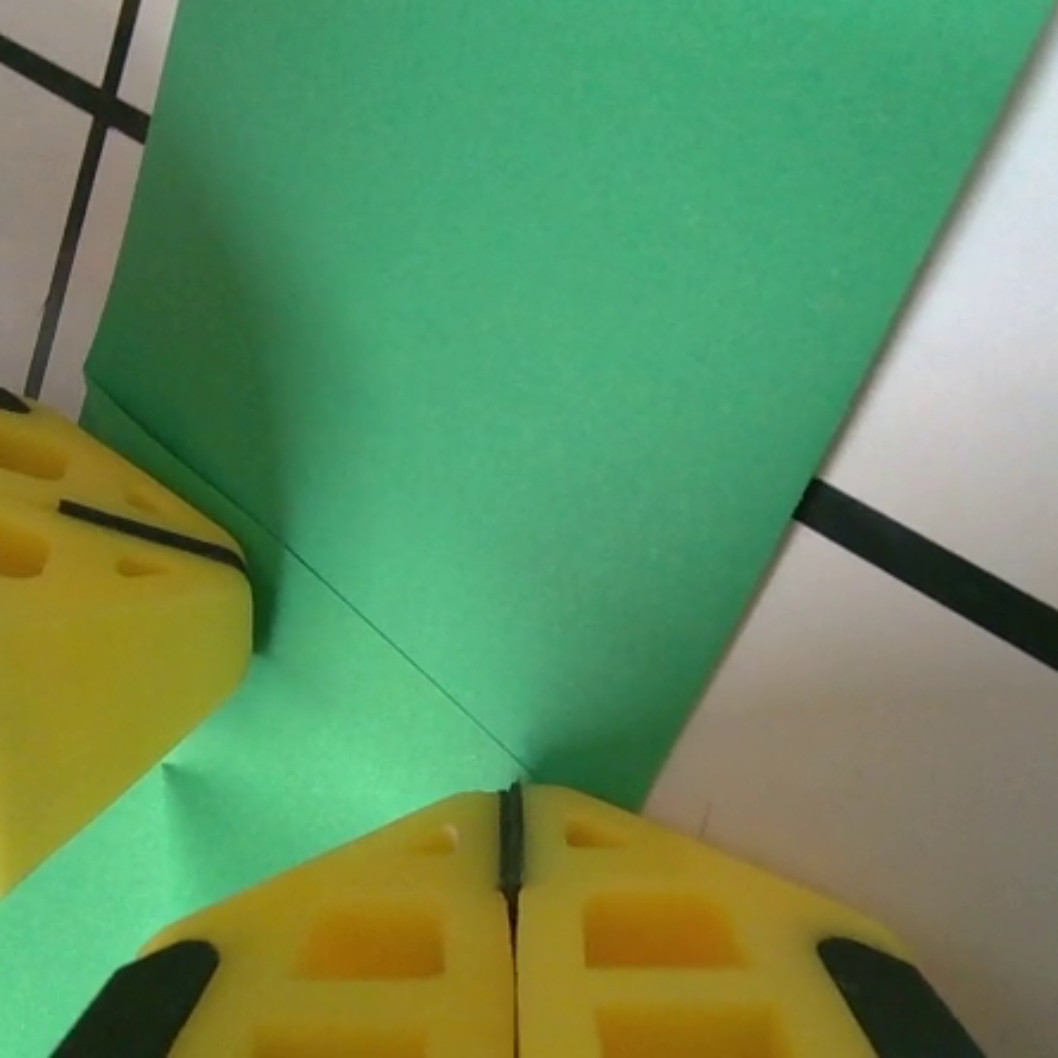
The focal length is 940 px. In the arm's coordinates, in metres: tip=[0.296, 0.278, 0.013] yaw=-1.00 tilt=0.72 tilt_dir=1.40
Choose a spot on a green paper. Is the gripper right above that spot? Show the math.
Green paper: pixel (533, 224)
Spot straight below the gripper: (532, 833)
Offset right in the image ≈ 0.003 m
Offset up in the image ≈ 0.061 m
Image right, in the arm's axes = (cos(yaw), sin(yaw)) = (cos(-1.00), sin(-1.00)) = (0.540, -0.841)
Image up, in the arm's axes = (-sin(yaw), cos(yaw)) = (0.841, 0.540)
Move = offset right × image right + offset up × image up = 0.003 × (0.540, -0.841) + 0.061 × (0.841, 0.540) = (0.053, 0.030) m
Target = tip + move = (0.296, 0.278) + (0.053, 0.030) = (0.349, 0.308) m
Length of the move = √(0.053² + 0.030²) = 0.061 m
Lined up (within 0.02 m)? 0.061 ≥ 0.02, so no
